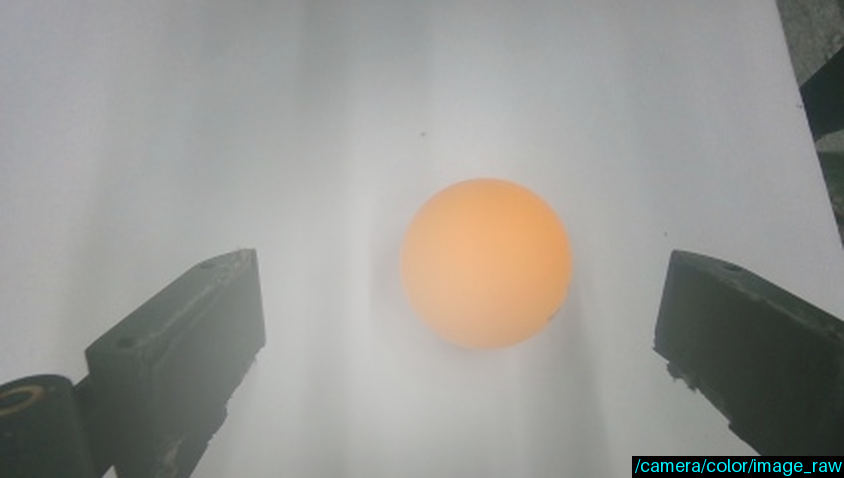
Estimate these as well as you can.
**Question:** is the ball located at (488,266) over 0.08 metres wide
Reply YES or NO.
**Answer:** NO

